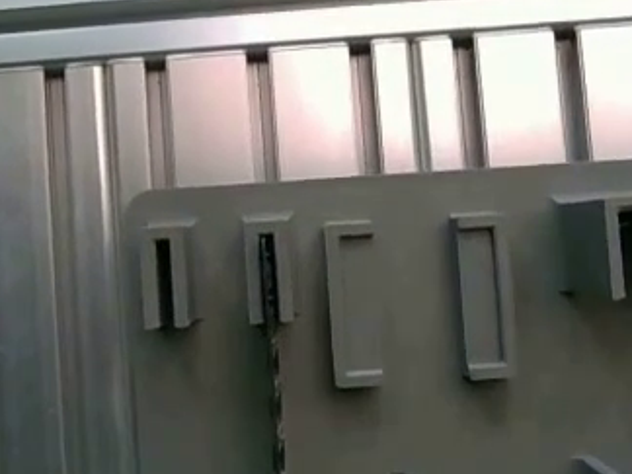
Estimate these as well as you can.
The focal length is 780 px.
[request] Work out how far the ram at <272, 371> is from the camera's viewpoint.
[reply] 27.9 centimetres
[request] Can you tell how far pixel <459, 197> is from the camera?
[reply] 29.3 centimetres
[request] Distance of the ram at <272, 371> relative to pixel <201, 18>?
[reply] 13.6 centimetres
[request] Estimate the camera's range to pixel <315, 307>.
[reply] 28.9 centimetres
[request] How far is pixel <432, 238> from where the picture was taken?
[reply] 29.2 centimetres
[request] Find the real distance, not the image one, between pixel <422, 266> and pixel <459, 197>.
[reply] 2.9 centimetres
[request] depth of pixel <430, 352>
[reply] 29.2 centimetres
